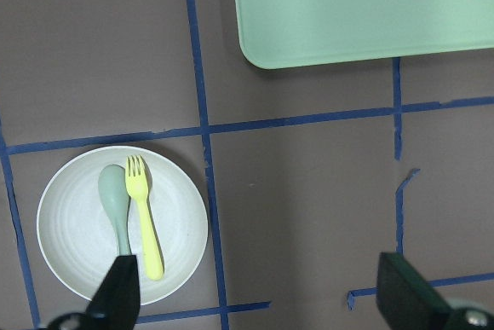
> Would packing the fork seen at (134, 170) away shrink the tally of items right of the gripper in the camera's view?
No
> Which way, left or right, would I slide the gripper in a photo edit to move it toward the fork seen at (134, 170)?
Left
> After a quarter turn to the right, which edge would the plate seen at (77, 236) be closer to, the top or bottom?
Top
